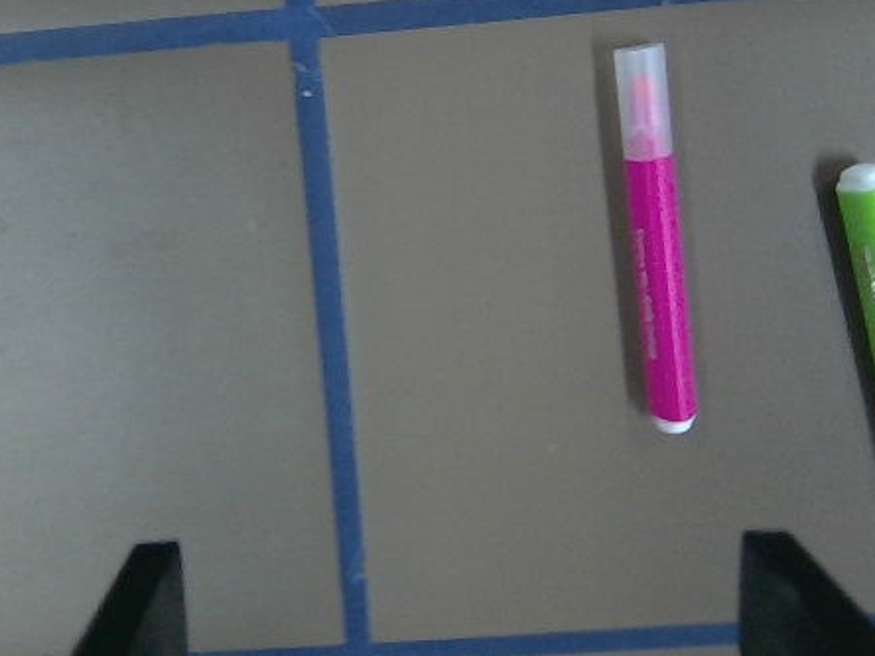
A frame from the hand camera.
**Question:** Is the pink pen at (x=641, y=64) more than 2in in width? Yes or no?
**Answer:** No.

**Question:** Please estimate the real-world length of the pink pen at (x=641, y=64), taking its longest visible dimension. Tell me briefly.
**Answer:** Best guess, 5.2in.

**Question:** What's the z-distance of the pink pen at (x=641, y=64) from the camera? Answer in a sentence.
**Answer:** That's 11.4in.

